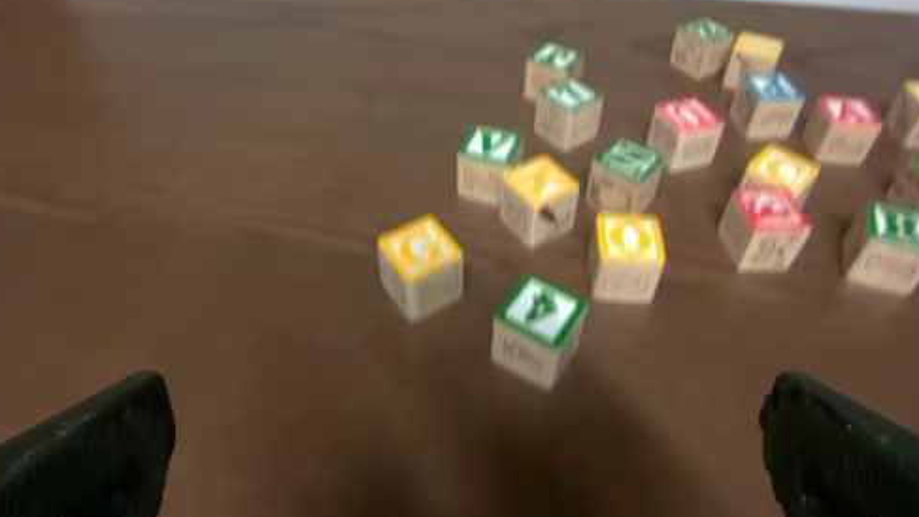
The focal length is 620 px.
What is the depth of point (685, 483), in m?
0.232
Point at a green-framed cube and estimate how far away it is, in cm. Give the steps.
Pixel: (629, 165)
Opposite edges: (592, 170), (657, 181)
Apparent span = √((657 − 592)² + (181 − 170)²) = 66 px
Real span ≈ 3.5 cm
Depth = focal length × real span ÷ apparent span = 620 × 3.5 ÷ 66 = 32.9 cm
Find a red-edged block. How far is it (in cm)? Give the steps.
Pixel: (767, 225)
Opposite edges: (719, 229), (810, 229)
Apparent span = 810 − 719 = 91 px
Real span ≈ 4.3 cm
Depth = focal length × real span ÷ apparent span = 620 × 4.3 ÷ 91 = 29.3 cm
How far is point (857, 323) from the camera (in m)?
0.286
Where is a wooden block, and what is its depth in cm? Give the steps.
Pixel: (417, 248)
Opposite edges: (402, 226), (441, 306)
Apparent span = √((441 − 402)² + (306 − 226)²) = 89 px
Real span ≈ 4.1 cm
Depth = focal length × real span ÷ apparent span = 620 × 4.1 ÷ 89 = 28.6 cm
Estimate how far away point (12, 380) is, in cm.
26.2
